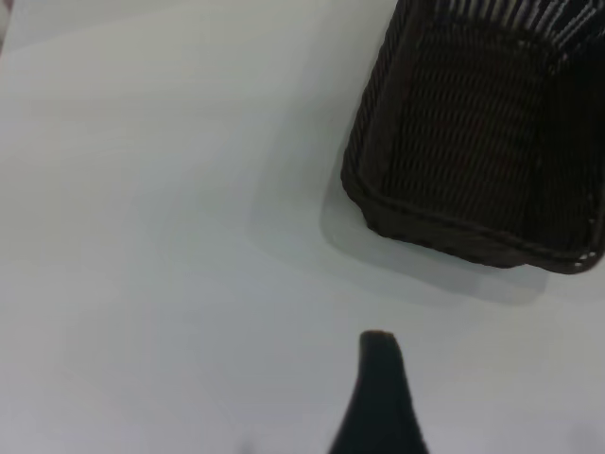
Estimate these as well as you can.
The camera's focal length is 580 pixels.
[request] Work out how far the black basket at [474, 141] is from the spot at pixel [105, 210]. In cm, please. Roughly is fine.
[reply] 34 cm.
[request] From where this photo was taken, how far away is the spot at pixel [323, 341] in cm? Roughly is fine.
[reply] 48 cm.
[request] what depth is the black basket at [474, 141] at
In cm, please. Roughly is fine.
[reply] 54 cm.
[request] i need the depth for the spot at pixel [370, 202]
In cm, please. Roughly is fine.
[reply] 41 cm.
[request] the spot at pixel [66, 293] further than 20 cm from cam
[reply] Yes.
[request] Which is further off, the spot at pixel [105, 210] or the spot at pixel [56, 436]?
[reply] The spot at pixel [105, 210].
[request] What distance separates the spot at pixel [66, 293] from the spot at pixel [323, 341] in cm? Roughly is fine.
[reply] 22 cm.
[request] What's the as-the-crow-flies distance from the spot at pixel [240, 423] to the spot at pixel [56, 436] in cm? Roughly is fine.
[reply] 14 cm.
